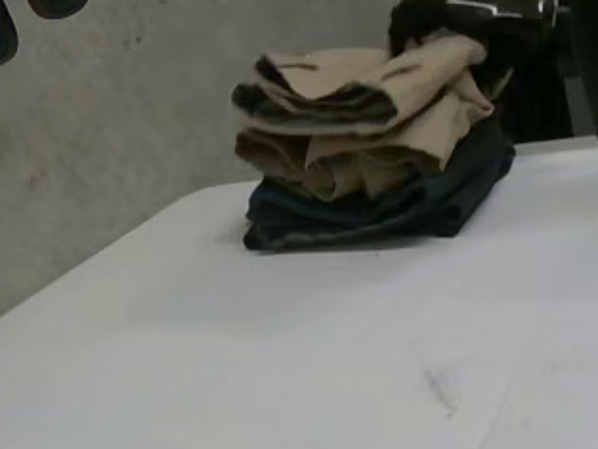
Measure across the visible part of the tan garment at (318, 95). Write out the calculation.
True size ≈ 18.0 cm
Endpoints: (238, 104), (454, 80)
Size in pixels = √((454 - 238)² + (104 - 80)²) = 217 px
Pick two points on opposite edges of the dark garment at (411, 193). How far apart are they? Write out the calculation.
True size ≈ 24.4 cm
Endpoints: (245, 238), (509, 167)
Size in pixels = √((509 - 245)² + (238 - 167)²) = 273 px
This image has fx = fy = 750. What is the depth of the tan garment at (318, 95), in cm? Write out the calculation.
Depth = focal length × true size / size in pixels = 750 × 18.0 / 217 = 62.2 cm
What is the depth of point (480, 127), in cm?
64.7
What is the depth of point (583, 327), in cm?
42.0
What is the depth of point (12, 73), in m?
0.796
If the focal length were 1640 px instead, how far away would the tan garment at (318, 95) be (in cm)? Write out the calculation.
Depth = focal length × true size / size in pixels = 1640 × 18.0 / 217 = 136.0 cm
